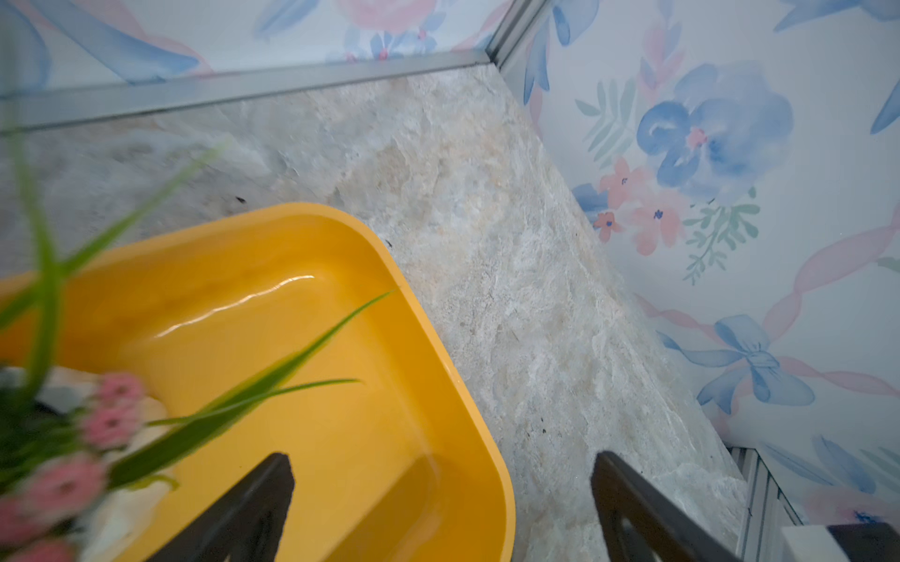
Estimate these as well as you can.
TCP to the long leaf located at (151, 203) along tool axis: 15 cm
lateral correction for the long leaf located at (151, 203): left
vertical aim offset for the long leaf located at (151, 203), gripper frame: up 4 cm
